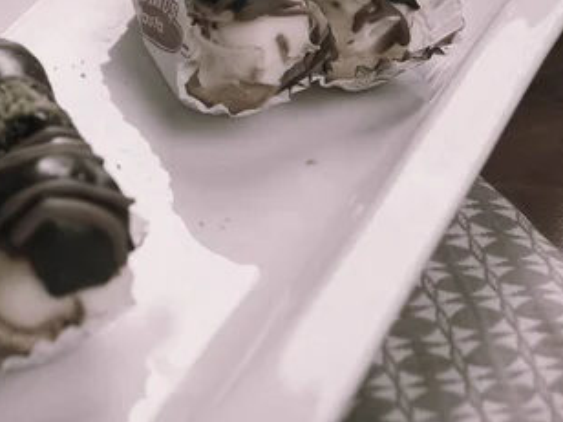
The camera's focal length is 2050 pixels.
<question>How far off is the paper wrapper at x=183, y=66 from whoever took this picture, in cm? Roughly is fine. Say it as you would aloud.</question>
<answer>Fifty centimetres.</answer>
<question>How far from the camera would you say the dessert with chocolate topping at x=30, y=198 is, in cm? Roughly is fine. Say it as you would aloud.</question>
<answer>Forty-two centimetres.</answer>
